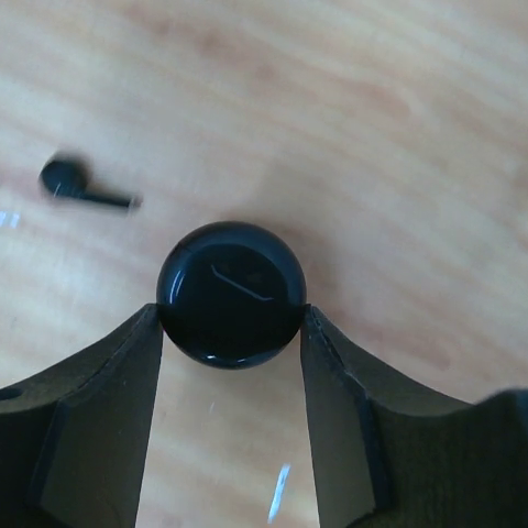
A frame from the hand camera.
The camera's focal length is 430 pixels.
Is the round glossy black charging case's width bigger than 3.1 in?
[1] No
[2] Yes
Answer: [1] No
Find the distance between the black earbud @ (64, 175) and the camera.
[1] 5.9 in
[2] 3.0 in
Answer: [1] 5.9 in
